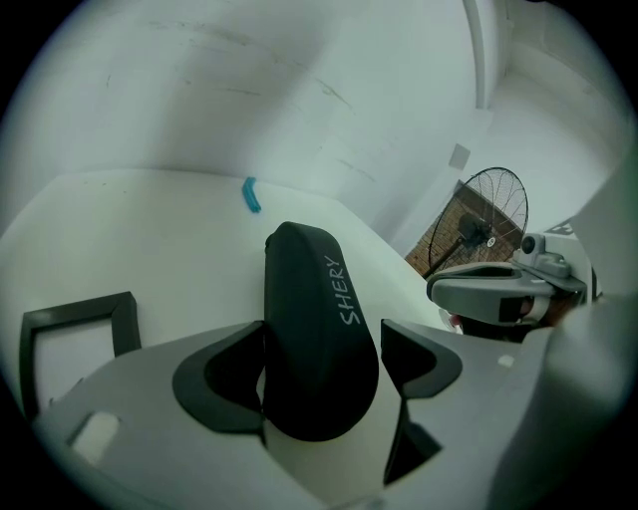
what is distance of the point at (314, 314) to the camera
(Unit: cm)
9.6 centimeters.
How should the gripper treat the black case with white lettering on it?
Hold it gently but firmly by its sides so that it doesn't get crushed or slip.
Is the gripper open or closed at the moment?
The gripper is partly open, with its jaws on either side of a black case.
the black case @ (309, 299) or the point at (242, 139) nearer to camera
The black case @ (309, 299).
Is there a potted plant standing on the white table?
No, there is no potted plant on the table.
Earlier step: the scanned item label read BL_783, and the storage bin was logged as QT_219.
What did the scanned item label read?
The scanned item label read BL_783.
